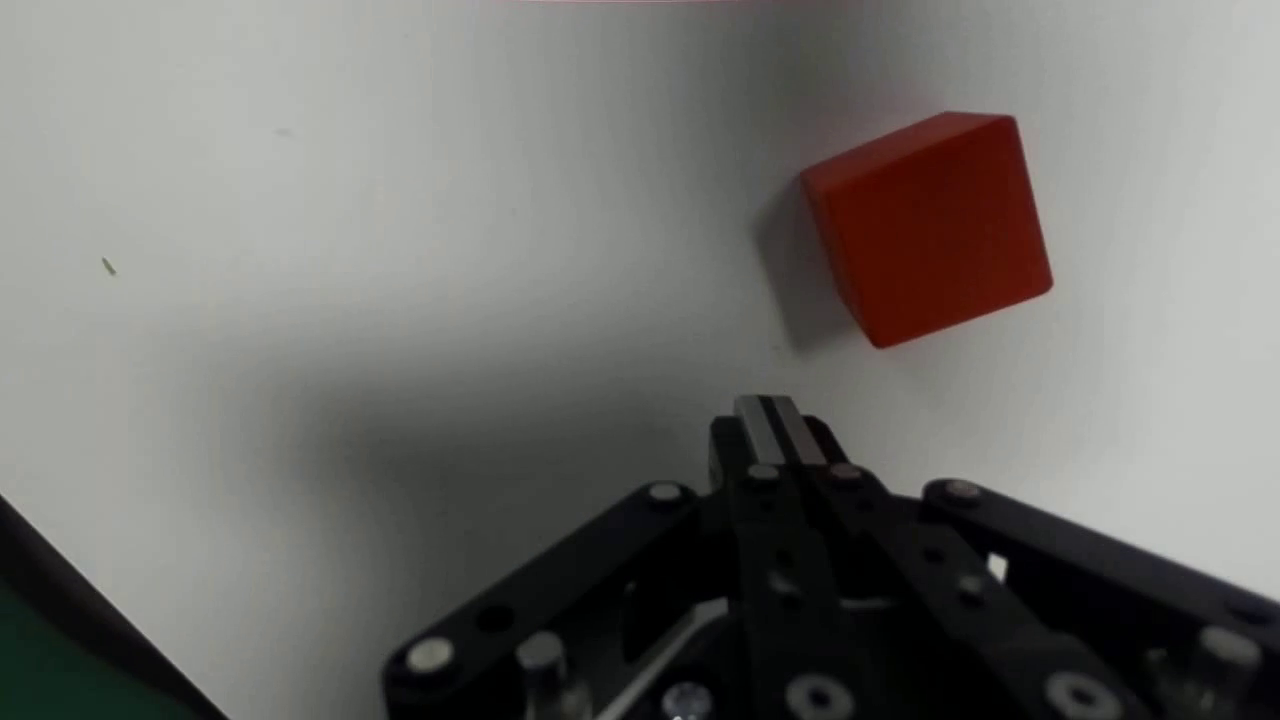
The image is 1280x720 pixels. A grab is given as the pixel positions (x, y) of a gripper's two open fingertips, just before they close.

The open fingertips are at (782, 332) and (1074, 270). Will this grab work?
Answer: Yes

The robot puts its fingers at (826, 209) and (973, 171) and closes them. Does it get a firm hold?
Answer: No

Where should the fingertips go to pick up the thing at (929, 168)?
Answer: [[840, 343], [981, 86]]

